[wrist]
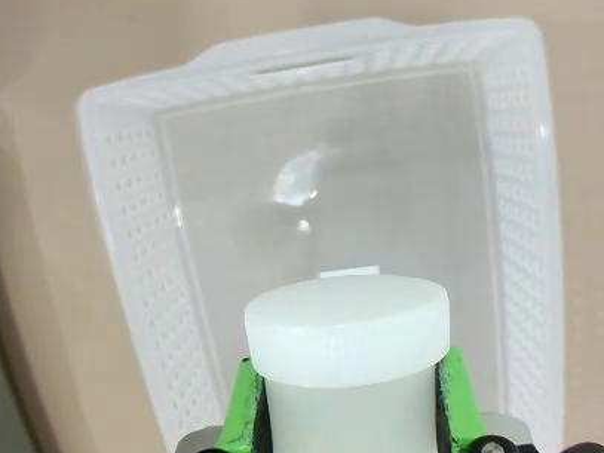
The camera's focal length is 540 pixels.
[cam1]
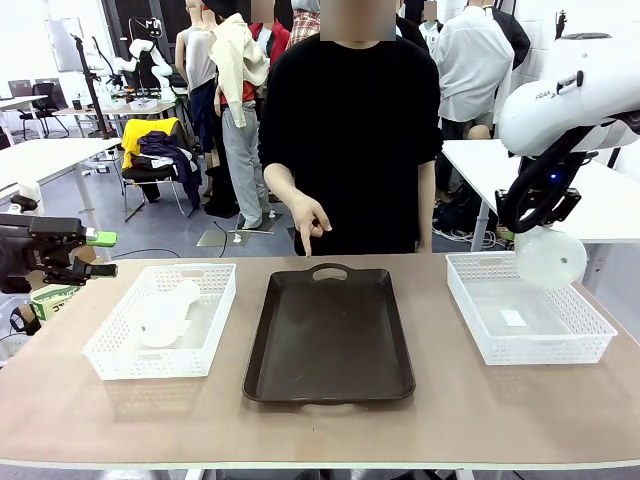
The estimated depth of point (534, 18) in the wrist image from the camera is 28 cm.
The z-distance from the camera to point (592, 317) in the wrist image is 32 cm.
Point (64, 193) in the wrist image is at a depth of 32 cm.
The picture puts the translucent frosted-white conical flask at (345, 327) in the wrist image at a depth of 12 cm.
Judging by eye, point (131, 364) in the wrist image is 34 cm from the camera.
